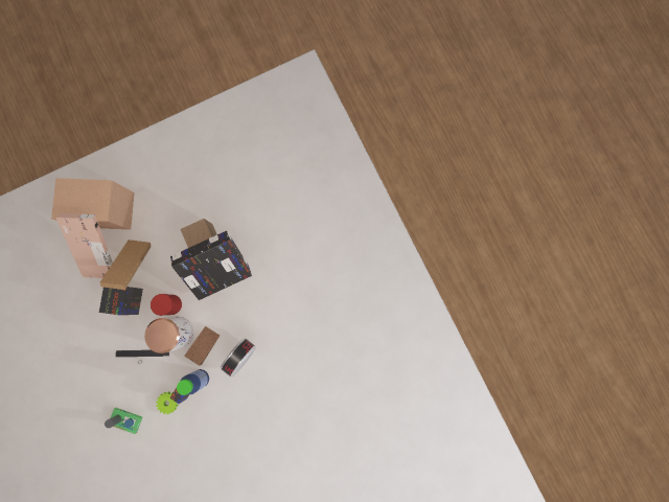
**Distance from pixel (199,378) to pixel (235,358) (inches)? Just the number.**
3.6

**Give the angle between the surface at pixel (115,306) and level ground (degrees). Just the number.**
0

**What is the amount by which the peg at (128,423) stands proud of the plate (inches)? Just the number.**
0.3

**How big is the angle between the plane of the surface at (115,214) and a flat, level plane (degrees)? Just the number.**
90

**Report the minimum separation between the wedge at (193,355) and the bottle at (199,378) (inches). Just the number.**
0.4

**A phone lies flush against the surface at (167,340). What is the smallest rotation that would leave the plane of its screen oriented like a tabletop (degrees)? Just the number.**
0

